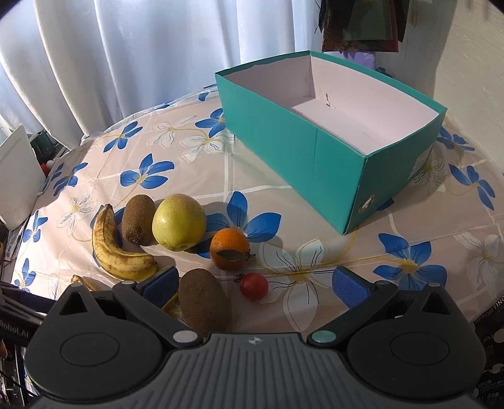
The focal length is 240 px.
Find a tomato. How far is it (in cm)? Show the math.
Position in the image: (253, 286)
Edges: (254, 272), (254, 301)
Size in pixels = 301 - 272 = 29 px
Physical size ≈ 2.7 cm
Depth = focal length · physical size / size in pixels = 240 · 2.7 / 29 = 22.3 cm
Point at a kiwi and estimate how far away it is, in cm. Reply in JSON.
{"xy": [203, 302], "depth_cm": 18.9}
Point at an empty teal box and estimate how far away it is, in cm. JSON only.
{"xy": [315, 151], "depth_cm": 21.7}
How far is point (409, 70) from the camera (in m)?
0.428
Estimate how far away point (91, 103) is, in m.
0.473
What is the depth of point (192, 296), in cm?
19.3
